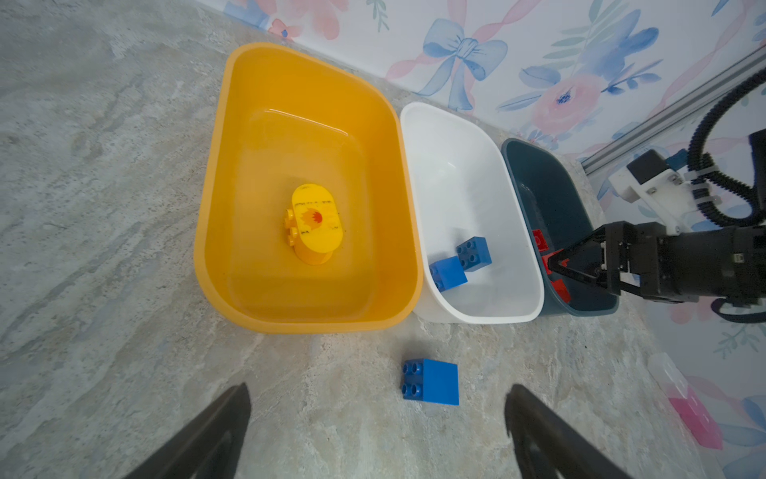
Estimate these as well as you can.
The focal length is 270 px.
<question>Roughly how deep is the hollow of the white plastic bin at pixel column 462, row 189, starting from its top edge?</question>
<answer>6.3 cm</answer>
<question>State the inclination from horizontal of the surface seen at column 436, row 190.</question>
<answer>1 deg</answer>
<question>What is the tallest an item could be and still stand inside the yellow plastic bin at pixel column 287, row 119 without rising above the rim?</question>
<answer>6.4 cm</answer>
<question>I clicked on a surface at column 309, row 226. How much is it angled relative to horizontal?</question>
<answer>2 deg</answer>
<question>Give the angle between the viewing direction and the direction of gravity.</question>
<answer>38 deg</answer>
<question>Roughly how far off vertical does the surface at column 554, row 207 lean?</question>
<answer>8 deg</answer>
